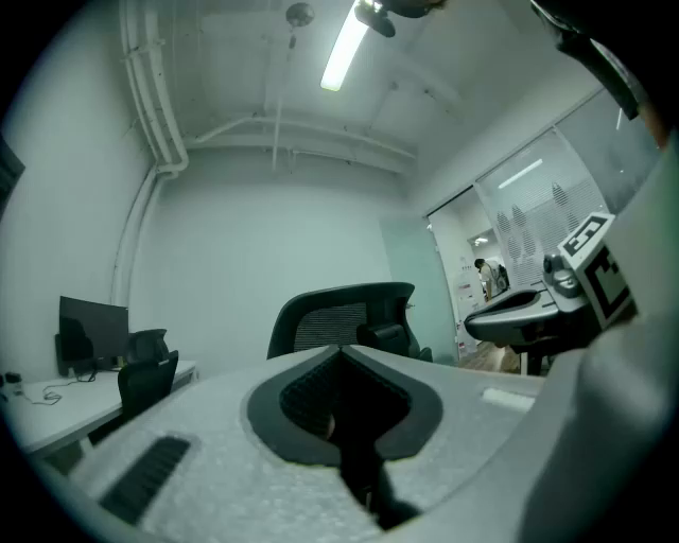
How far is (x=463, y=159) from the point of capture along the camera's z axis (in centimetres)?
170.3
